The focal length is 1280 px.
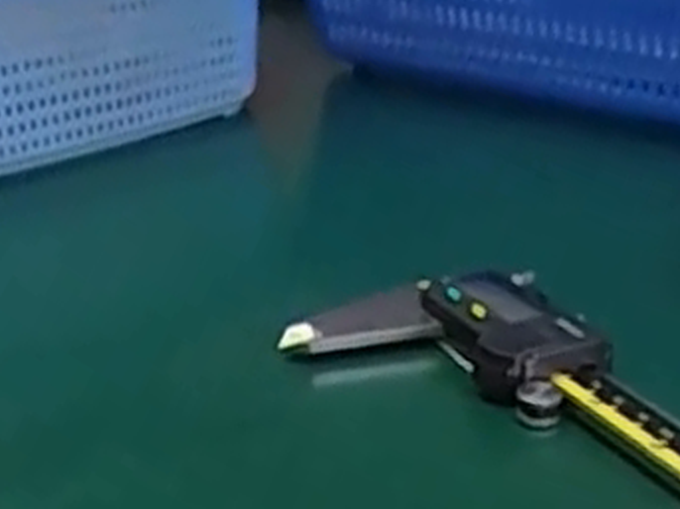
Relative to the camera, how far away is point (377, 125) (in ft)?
2.074

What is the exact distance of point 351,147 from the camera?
640 mm

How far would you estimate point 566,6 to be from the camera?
53.1 centimetres

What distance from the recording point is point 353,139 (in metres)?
0.640

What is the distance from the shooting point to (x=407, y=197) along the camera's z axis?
24.44 inches

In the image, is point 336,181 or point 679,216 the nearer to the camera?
point 679,216

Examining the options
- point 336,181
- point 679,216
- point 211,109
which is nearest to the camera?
point 679,216

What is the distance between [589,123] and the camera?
562 mm

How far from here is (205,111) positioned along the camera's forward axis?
58.0 centimetres

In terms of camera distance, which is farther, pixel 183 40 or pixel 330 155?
pixel 330 155

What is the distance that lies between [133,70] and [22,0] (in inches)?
2.47

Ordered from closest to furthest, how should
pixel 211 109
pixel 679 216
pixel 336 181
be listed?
pixel 679 216, pixel 211 109, pixel 336 181

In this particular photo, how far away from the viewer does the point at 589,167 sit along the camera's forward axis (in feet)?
1.834

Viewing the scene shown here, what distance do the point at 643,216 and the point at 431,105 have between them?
4.88 inches

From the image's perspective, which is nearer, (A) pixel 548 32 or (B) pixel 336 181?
(A) pixel 548 32

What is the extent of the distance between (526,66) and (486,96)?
31 millimetres

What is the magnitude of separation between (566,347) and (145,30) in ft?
0.901

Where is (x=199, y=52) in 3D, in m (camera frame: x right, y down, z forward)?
(-0.058, -0.085, 0.557)

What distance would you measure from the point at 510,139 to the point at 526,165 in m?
0.016

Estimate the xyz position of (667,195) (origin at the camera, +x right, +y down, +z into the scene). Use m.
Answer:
(0.137, -0.025, 0.528)

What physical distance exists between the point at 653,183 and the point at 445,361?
21.9 cm

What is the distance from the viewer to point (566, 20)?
533 millimetres

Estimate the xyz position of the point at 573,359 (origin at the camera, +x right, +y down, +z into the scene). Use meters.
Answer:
(0.060, 0.027, 0.323)
